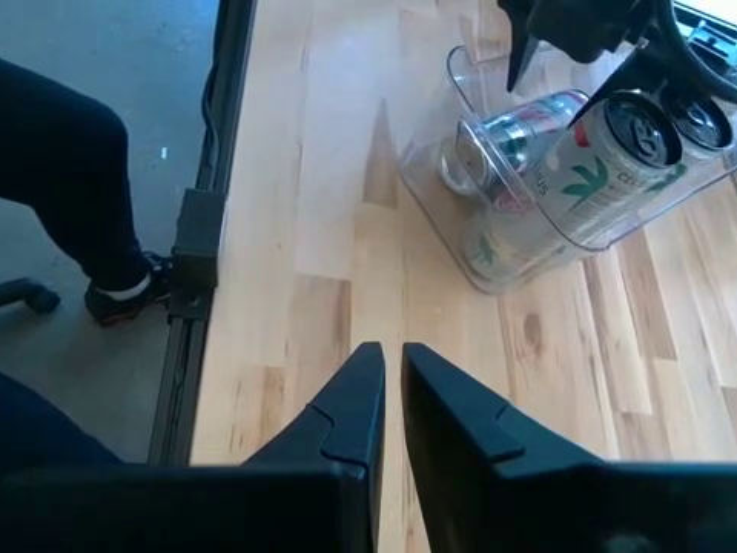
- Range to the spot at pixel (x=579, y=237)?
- 32.2cm
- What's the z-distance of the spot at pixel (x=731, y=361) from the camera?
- 47.3cm
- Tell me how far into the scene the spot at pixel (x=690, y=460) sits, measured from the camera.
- 41.8cm
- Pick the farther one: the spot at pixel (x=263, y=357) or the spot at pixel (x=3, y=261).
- the spot at pixel (x=3, y=261)
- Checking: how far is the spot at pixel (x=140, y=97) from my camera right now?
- 134.0cm
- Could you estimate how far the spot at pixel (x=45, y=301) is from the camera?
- 101.9cm
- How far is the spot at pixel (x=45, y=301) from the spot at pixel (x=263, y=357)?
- 93.2cm
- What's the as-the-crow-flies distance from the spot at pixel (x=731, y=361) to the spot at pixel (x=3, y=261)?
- 127.9cm
